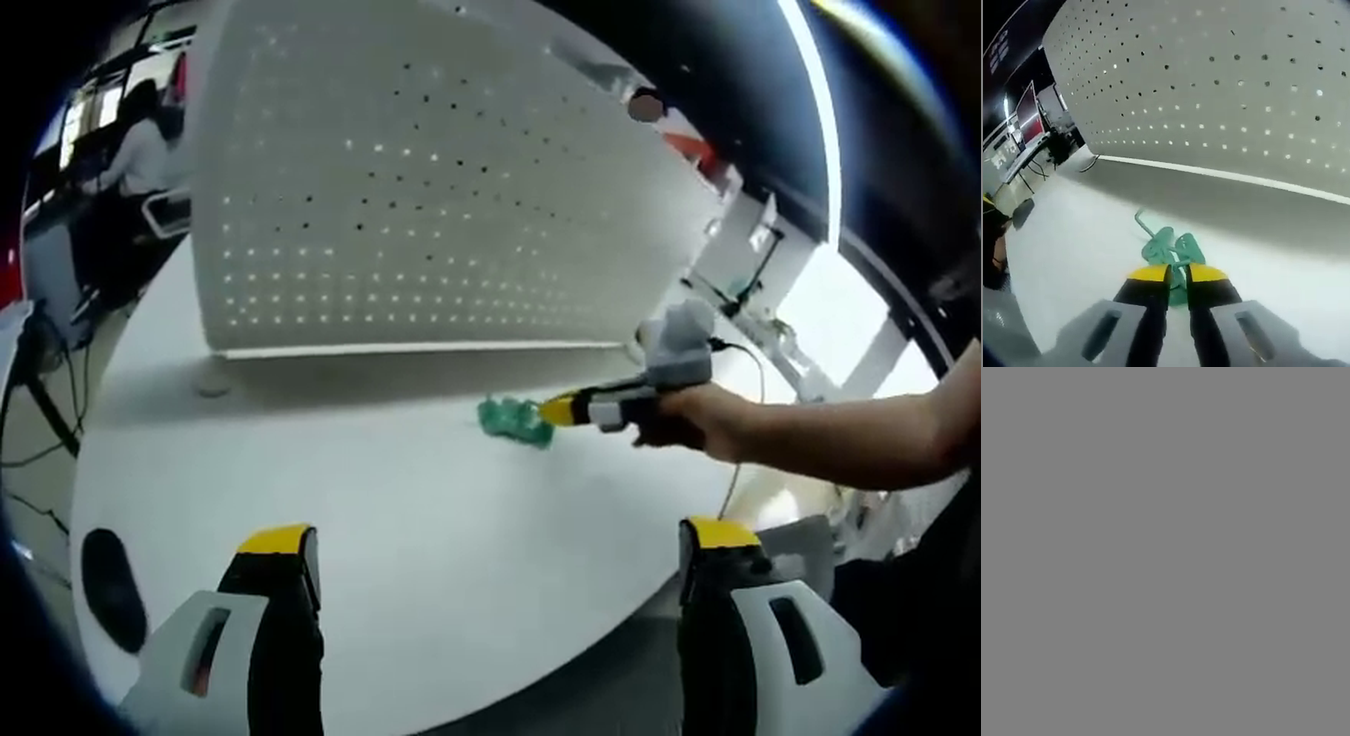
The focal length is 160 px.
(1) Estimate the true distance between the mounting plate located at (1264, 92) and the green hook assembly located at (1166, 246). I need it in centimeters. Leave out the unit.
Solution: 18.2
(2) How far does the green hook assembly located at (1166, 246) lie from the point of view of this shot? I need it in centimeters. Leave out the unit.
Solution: 16.2
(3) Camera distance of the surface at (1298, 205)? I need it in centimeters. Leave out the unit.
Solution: 14.4
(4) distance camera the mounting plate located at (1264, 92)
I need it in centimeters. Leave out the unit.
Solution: 11.0
